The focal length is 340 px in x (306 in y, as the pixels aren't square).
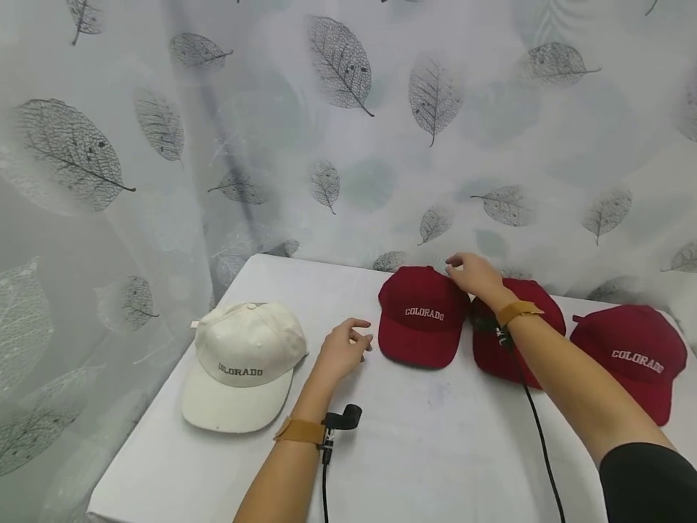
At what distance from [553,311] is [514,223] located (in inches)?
8.55

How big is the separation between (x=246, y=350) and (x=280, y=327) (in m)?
0.070

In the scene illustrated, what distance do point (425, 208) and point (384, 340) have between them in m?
0.322

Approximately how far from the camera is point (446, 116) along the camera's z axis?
1.910 feet

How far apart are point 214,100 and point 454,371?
28.33 inches

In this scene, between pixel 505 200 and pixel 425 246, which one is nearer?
pixel 505 200

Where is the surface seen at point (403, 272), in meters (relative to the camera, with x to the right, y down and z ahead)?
(0.122, 0.028, 0.750)

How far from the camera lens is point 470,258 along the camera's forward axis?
2.091 feet

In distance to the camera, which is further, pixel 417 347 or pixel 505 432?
pixel 417 347

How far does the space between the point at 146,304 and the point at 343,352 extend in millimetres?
319

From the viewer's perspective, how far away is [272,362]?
58.1 centimetres

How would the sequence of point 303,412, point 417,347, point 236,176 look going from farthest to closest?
point 236,176 > point 417,347 > point 303,412

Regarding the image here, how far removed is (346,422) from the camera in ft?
1.686

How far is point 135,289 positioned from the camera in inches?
19.75

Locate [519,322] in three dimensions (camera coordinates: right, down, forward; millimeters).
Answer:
(250, 98, 491)

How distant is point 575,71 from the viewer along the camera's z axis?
1.667 feet

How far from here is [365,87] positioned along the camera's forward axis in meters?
0.599

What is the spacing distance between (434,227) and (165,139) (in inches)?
20.75

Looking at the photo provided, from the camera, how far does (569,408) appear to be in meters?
0.409

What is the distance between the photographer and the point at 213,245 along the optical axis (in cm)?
81.2

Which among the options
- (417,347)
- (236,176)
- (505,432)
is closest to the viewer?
(505,432)

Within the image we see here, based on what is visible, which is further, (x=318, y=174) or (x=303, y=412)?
(x=318, y=174)

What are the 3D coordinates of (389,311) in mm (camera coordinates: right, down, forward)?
(88, 119, 734)
